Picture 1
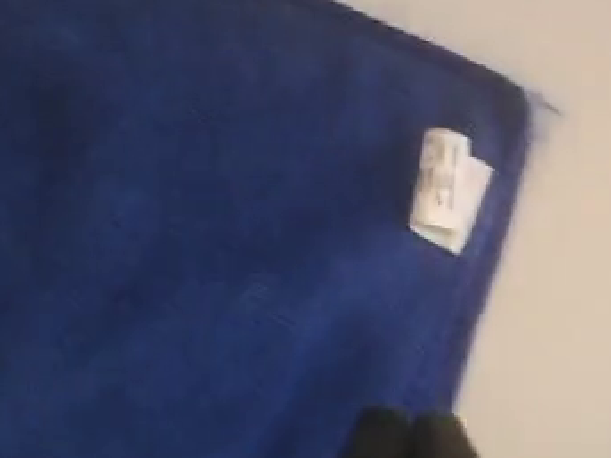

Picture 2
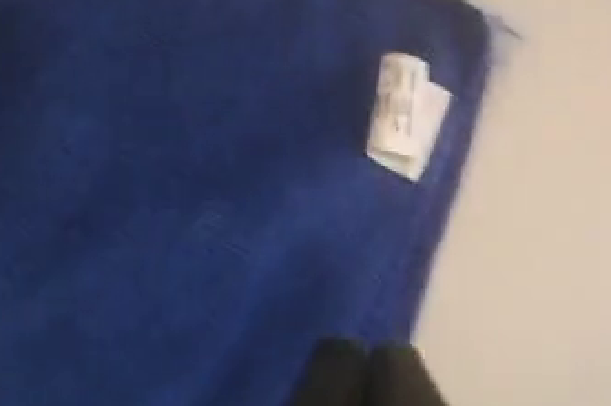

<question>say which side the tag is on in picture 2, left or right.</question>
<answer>right</answer>
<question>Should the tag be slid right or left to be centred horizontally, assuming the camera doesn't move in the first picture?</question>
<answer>left</answer>
